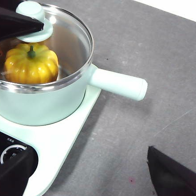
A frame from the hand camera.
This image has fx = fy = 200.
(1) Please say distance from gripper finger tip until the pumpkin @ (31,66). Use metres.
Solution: roughly 0.196 m
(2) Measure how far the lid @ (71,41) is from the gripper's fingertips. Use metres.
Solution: roughly 0.216 m
